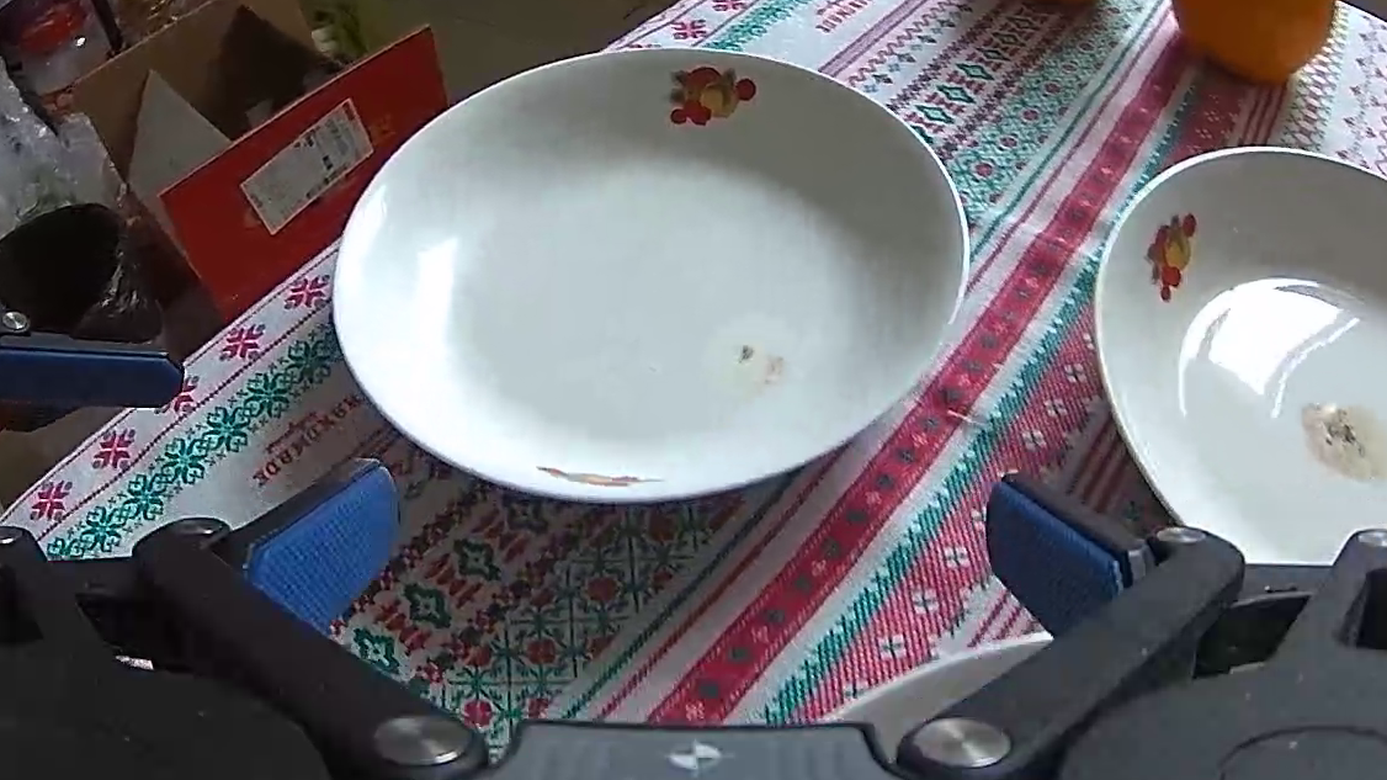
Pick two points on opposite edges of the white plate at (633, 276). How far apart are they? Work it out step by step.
Physical span ≈ 17.7 cm
Edges: (335, 276), (963, 276)
Span in pixels = 963 - 335 = 628 px
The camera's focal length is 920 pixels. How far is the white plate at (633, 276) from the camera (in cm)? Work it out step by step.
Distance = focal length * physical span / span in pixels = 920 * 17.7 / 628 = 25.9 cm
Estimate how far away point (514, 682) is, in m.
0.202
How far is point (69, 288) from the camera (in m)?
0.849
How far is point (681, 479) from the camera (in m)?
0.217
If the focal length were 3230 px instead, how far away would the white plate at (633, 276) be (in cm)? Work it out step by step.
Distance = focal length * physical span / span in pixels = 3230 * 17.7 / 628 = 91.0 cm
